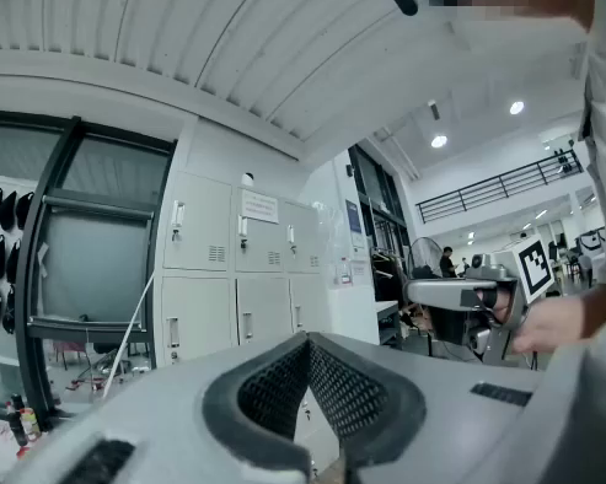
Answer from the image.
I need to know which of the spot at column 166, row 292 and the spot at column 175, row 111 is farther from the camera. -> The spot at column 175, row 111.
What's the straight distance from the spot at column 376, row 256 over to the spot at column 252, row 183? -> 2081 mm.
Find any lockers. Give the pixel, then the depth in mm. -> column 234, row 285, 754 mm
